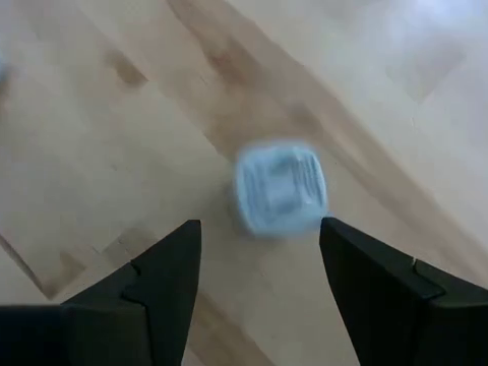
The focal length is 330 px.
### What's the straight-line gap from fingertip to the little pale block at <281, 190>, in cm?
1.8

